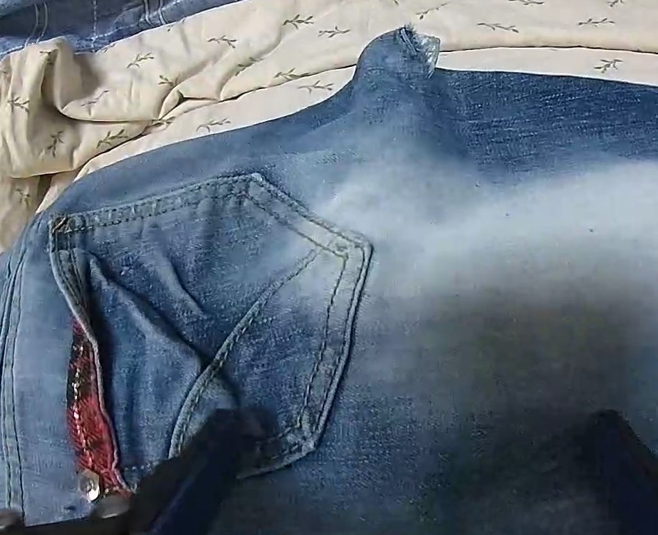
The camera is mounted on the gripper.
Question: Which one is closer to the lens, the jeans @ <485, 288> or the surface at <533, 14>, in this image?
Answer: The nearer one is the jeans @ <485, 288>.

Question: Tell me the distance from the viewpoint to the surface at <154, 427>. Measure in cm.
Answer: Roughly 11.5 cm.

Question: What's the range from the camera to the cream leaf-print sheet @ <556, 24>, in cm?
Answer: Estimated at 22.1 cm.

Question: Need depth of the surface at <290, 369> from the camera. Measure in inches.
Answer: Around 4.8 in.

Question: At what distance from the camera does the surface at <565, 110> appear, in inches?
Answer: The depth is 5.9 in.

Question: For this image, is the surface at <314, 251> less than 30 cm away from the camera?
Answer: Yes.

